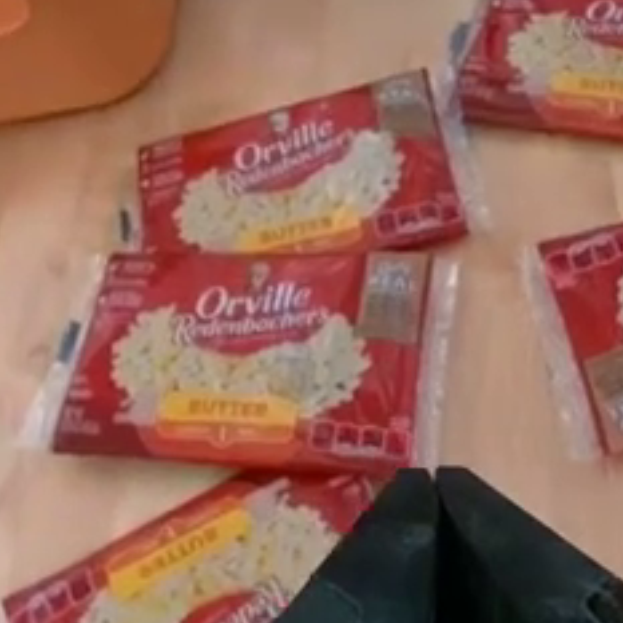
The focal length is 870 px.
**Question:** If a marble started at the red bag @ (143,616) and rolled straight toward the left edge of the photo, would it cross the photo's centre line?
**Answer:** no

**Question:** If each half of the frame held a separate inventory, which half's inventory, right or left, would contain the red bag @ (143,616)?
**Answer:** left

